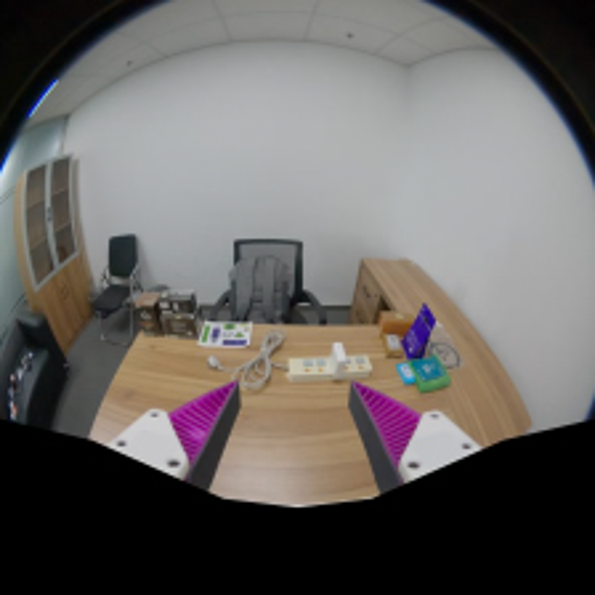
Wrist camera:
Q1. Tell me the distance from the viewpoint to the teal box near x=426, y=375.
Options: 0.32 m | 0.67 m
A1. 0.67 m

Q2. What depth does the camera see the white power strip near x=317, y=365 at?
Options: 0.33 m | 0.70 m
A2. 0.70 m

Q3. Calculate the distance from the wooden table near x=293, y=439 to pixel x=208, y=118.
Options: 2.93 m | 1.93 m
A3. 1.93 m

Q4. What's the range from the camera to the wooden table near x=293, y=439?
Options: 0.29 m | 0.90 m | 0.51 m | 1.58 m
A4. 0.51 m

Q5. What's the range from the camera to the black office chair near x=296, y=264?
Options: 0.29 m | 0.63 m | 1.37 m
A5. 1.37 m

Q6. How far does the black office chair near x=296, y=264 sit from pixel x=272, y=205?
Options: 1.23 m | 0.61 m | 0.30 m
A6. 0.61 m

